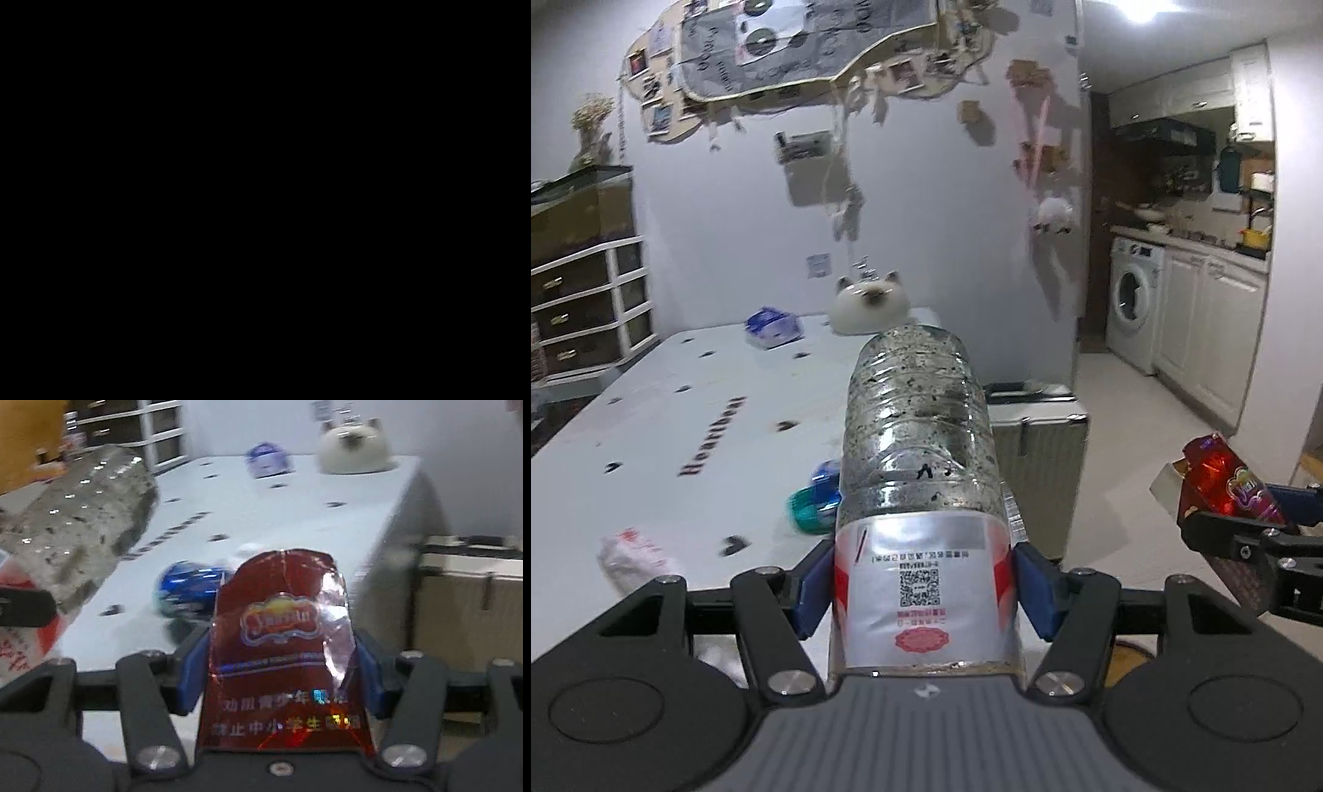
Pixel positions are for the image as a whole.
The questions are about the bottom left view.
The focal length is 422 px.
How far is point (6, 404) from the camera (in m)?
1.218
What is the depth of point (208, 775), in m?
0.053
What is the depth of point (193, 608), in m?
0.375
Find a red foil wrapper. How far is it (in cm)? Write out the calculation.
Location: (284, 649)
Endpoints: (209, 650), (355, 650)
Size in pixels = 355 − 209 = 146 px
Real size ≈ 4.4 cm
Depth = focal length × real size / size in pixels = 422 × 4.4 / 146 = 12.7 cm
